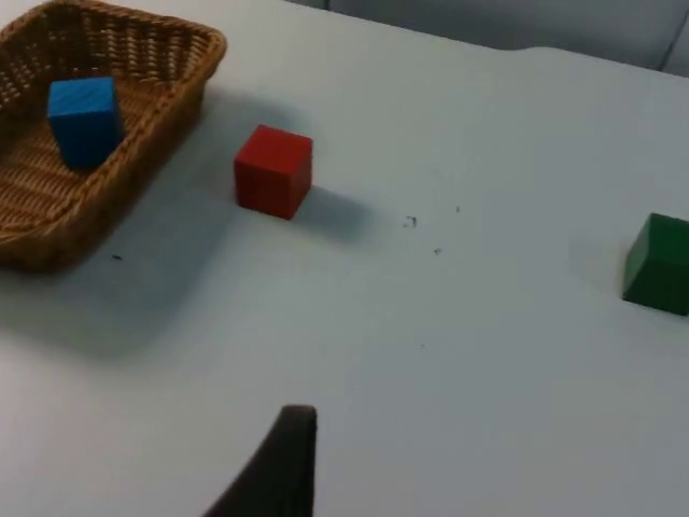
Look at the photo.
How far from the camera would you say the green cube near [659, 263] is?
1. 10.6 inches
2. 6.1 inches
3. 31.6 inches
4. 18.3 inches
4
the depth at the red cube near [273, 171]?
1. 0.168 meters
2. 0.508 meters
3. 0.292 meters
2
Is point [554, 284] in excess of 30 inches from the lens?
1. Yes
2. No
2
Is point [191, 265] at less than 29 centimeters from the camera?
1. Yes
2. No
2
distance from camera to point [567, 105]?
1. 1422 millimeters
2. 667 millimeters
2
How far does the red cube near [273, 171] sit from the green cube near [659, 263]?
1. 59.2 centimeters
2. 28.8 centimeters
2
